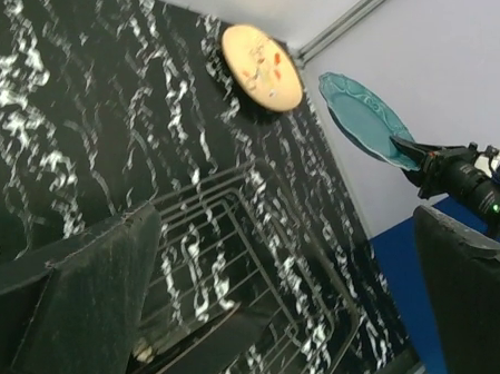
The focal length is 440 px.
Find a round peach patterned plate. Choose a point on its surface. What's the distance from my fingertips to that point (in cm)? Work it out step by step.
Where the fingertips would meet: at (287, 211), depth ≈ 14.9 cm
Round peach patterned plate: at (265, 72), depth ≈ 87.4 cm
Forward = object depth - fingertip depth = 87.4 - 14.9 = 72.5 cm
Right of the fingertips ≈ -5.4 cm
Down from the fingertips ≈ -18.5 cm
Total distance = √(forward² + right² + down²) = √(72.5² + (-5.4)² + (-18.5)²) = 75.0 cm
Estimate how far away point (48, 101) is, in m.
0.509
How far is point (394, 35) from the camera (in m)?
0.951
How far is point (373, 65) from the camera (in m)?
0.981
